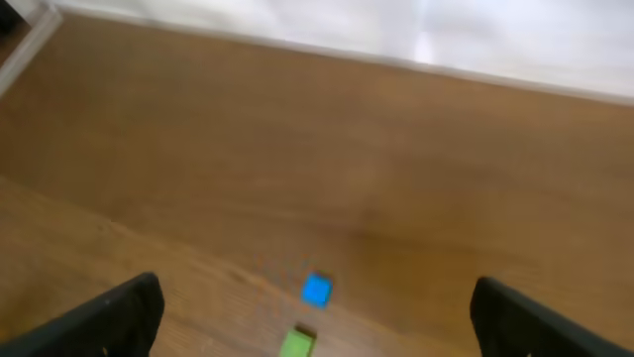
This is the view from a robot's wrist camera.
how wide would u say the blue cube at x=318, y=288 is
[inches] 1.1 inches.
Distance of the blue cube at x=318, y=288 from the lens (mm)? 353 millimetres.
